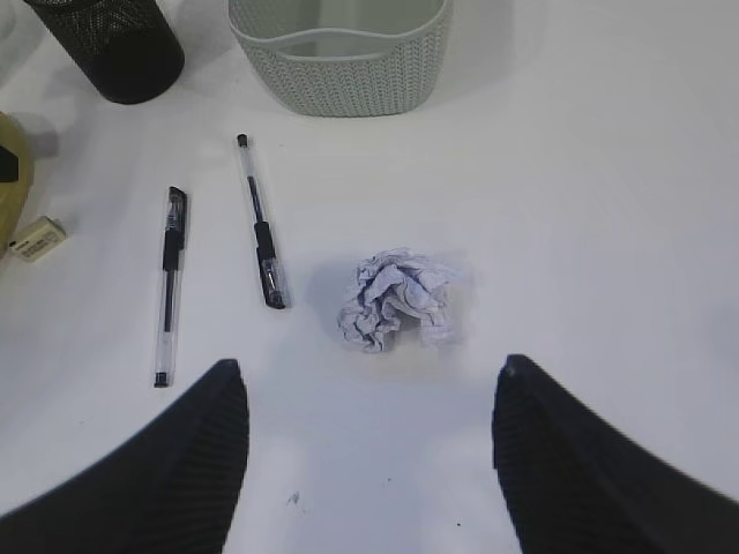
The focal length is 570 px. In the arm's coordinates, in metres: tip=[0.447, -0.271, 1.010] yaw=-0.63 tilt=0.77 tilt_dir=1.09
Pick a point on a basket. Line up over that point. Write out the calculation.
Basket: pixel (335, 58)
Where the gripper would land: (415, 424)
Offset right in the picture ≈ -0.040 m
Offset up in the picture ≈ 0.223 m
Picture right, in the arm's axes = (cos(yaw), sin(yaw)) = (cos(-0.63), sin(-0.63)) = (0.808, -0.589)
Picture up, in the arm's axes = (-sin(yaw), cos(yaw)) = (0.589, 0.808)
Move = offset right * picture right + offset up * picture up = -0.040 * (0.808, -0.589) + 0.223 * (0.589, 0.808) = (0.099, 0.204) m
Goal = tip + move = (0.447, -0.271) + (0.099, 0.204) = (0.546, -0.067) m
Distance to move = sqrt(0.099^2 + 0.204^2) = 0.227 m
Lined up before the move (within 0.02 m)? 0.227 >= 0.02, so no
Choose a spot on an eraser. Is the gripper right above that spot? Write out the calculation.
Eraser: pixel (39, 237)
Where the gripper would land: (415, 424)
Offset right in the picture ≈ -0.265 m
Offset up in the picture ≈ 0.135 m
Picture right, in the arm's axes = (cos(yaw), sin(yaw)) = (cos(-0.63), sin(-0.63)) = (0.808, -0.589)
Picture up, in the arm's axes = (-sin(yaw), cos(yaw)) = (0.589, 0.808)
Move = offset right * picture right + offset up * picture up = -0.265 * (0.808, -0.589) + 0.135 * (0.589, 0.808) = (-0.135, 0.265) m
Goal = tip + move = (0.447, -0.271) + (-0.135, 0.265) = (0.312, -0.006) m
Distance to move = sqrt((-0.135)^2 + 0.265^2) = 0.297 m
Lined up (within 0.02 m)? 0.297 >= 0.02, so no
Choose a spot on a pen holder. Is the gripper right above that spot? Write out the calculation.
Pen holder: pixel (121, 40)
Where the gripper would land: (415, 424)
Offset right in the picture ≈ -0.209 m
Offset up in the picture ≈ 0.280 m
Picture right, in the arm's axes = (cos(yaw), sin(yaw)) = (cos(-0.63), sin(-0.63)) = (0.808, -0.589)
Picture up, in the arm's axes = (-sin(yaw), cos(yaw)) = (0.589, 0.808)
Move = offset right * picture right + offset up * picture up = -0.209 * (0.808, -0.589) + 0.280 * (0.589, 0.808) = (-0.004, 0.349) m
Goal = tip + move = (0.447, -0.271) + (-0.004, 0.349) = (0.443, 0.078) m
Distance to move = sqrt((-0.004)^2 + 0.349^2) = 0.349 m
Lined up (within 0.02 m)? 0.349 >= 0.02, so no
